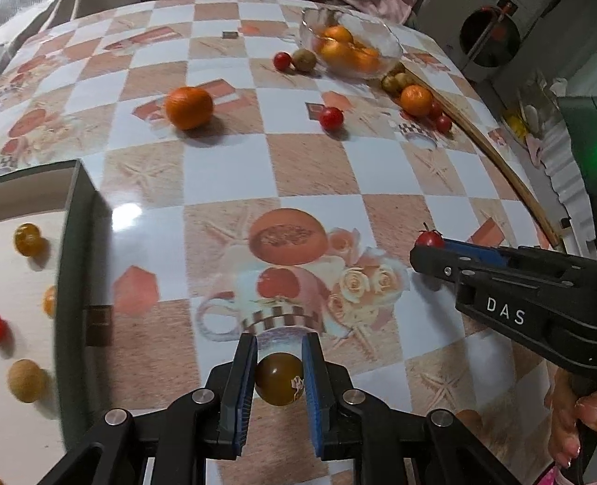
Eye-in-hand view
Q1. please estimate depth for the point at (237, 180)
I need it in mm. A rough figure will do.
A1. 201

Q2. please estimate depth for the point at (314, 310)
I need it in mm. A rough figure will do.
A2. 175

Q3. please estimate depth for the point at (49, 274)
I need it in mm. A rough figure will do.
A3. 138

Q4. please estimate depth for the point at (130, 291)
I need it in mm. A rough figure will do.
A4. 153

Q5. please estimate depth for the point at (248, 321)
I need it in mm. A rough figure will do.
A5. 163

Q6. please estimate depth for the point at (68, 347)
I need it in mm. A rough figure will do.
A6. 111

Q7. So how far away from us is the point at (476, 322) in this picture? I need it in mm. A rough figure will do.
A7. 203

